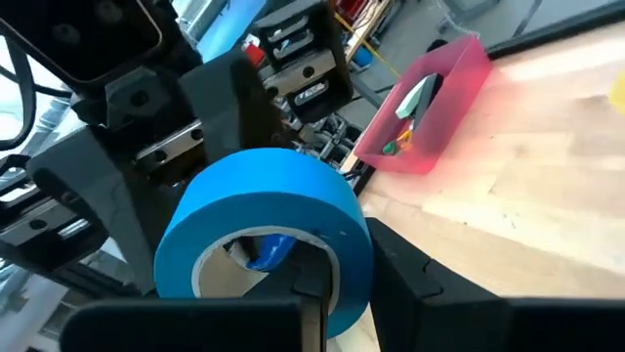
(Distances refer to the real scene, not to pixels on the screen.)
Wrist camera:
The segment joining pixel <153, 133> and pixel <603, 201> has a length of 14 in.
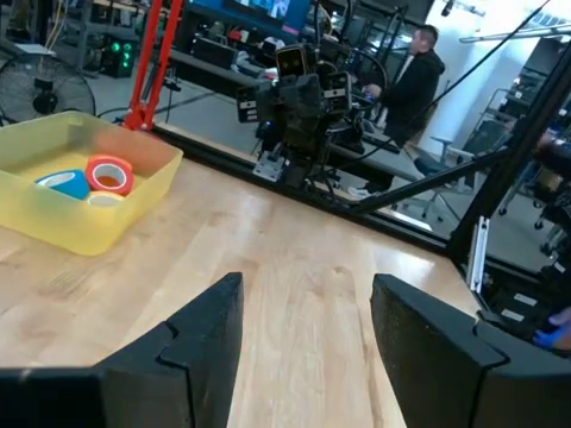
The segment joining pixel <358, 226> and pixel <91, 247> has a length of 20 in.
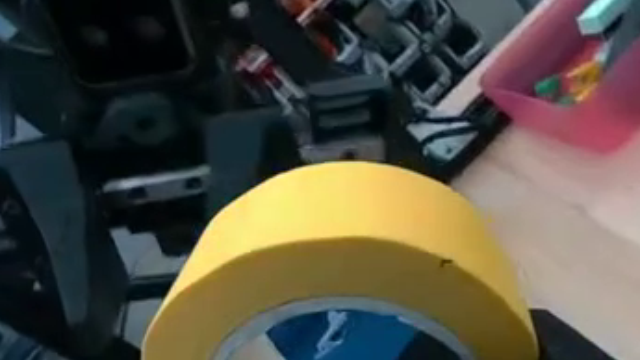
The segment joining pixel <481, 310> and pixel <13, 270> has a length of 9 in.
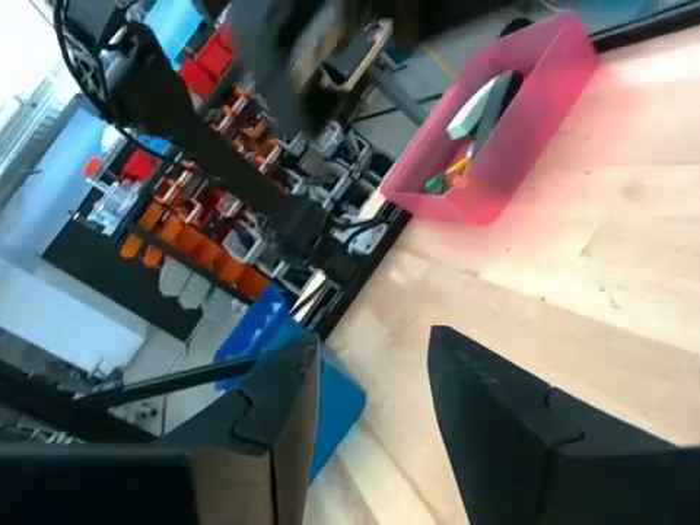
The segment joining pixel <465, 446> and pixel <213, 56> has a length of 91 in.
